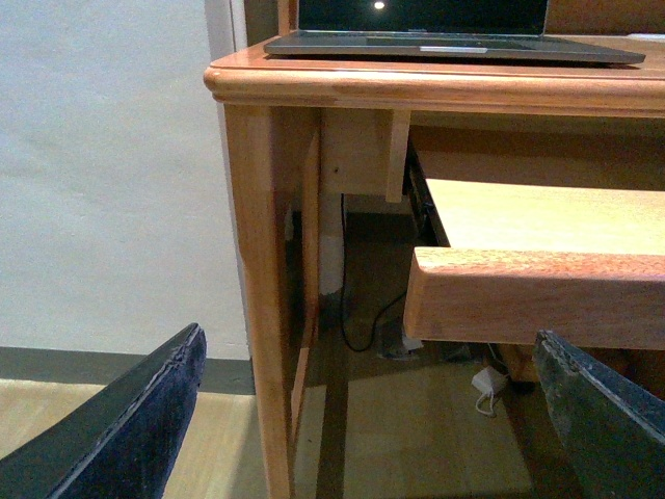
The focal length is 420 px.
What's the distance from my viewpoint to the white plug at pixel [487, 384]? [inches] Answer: I'd estimate 37.8 in.
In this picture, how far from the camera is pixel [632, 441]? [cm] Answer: Roughly 7.2 cm.
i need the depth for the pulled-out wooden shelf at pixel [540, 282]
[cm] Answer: That's 19.3 cm.
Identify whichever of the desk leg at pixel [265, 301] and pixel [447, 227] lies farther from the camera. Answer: The desk leg at pixel [265, 301] is further.
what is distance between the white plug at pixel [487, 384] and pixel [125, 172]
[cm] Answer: Somewhere around 87.1 cm.
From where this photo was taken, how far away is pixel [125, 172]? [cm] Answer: I'd estimate 66.3 cm.
